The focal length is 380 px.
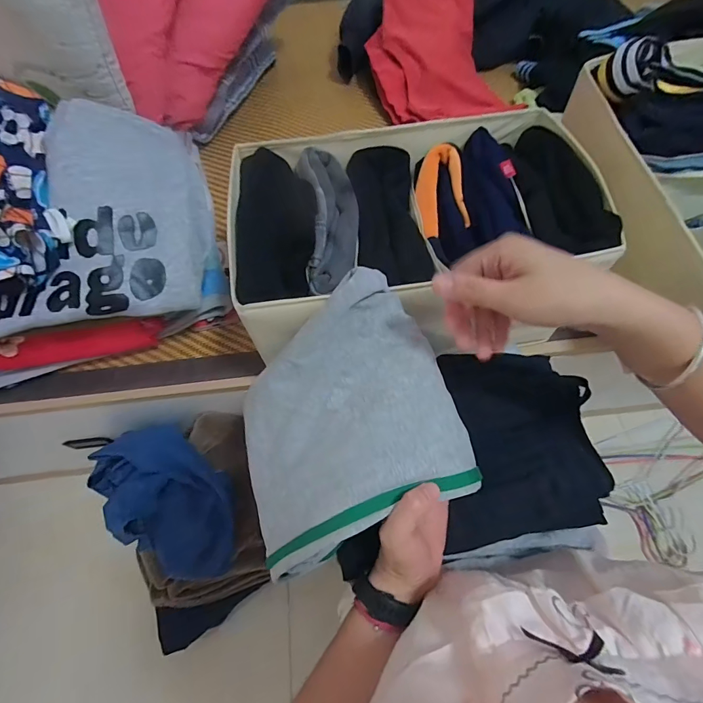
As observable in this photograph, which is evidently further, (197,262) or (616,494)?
(616,494)

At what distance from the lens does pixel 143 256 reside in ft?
1.470

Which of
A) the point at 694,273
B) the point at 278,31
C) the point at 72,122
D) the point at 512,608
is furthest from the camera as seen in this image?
the point at 278,31

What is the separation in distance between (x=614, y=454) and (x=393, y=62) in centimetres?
93.0

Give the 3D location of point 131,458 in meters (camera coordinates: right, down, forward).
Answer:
(-0.307, 0.149, 0.535)

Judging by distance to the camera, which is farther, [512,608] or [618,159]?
[618,159]

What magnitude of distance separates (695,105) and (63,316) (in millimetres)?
829

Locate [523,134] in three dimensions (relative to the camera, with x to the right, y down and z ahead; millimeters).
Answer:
(230, -291, 513)

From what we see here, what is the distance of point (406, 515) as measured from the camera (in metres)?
0.278

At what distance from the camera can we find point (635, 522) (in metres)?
0.757

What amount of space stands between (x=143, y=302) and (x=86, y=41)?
35.5cm

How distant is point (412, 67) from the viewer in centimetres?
75.7

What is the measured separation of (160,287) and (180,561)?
1.259ft

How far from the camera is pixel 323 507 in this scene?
0.308 metres

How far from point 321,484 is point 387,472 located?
0.061 metres

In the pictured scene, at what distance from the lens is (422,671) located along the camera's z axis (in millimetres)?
229

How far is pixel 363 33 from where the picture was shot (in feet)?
2.751

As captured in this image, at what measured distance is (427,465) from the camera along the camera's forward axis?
299 millimetres

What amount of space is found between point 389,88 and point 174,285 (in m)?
0.619

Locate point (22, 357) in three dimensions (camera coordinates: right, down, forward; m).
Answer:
(-0.443, 0.008, 0.516)

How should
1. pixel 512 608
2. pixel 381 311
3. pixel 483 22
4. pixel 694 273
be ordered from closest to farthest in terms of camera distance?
1. pixel 512 608
2. pixel 381 311
3. pixel 694 273
4. pixel 483 22

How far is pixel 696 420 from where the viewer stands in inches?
11.35

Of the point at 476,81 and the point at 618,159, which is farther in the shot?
the point at 476,81
